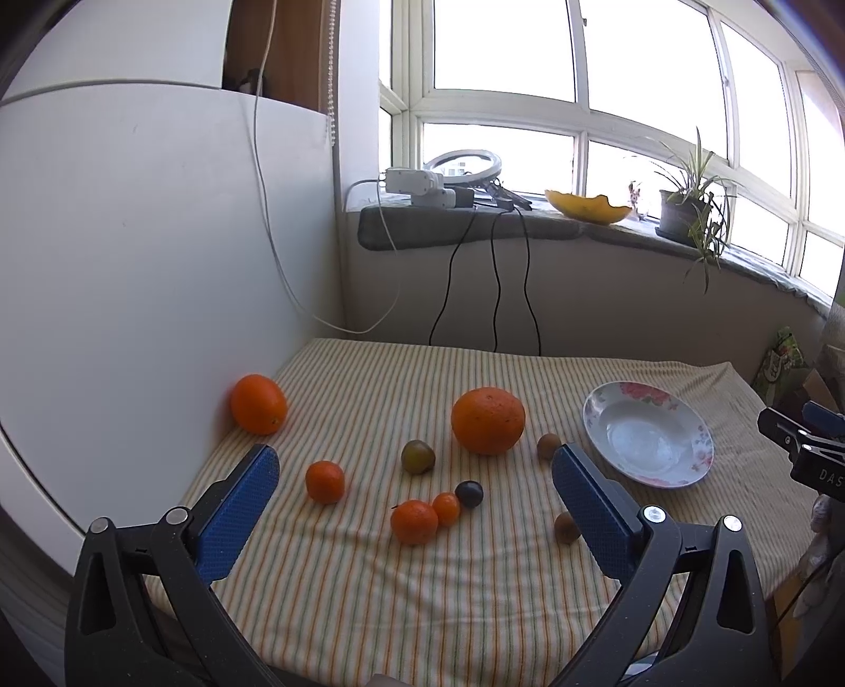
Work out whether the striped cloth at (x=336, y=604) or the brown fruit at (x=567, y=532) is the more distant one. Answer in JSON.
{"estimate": "brown fruit"}
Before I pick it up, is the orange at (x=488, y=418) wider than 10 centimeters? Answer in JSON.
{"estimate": false}
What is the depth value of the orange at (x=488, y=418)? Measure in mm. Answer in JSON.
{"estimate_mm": 285}
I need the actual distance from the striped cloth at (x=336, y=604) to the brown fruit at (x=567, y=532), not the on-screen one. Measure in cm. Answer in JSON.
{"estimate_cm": 18.4}
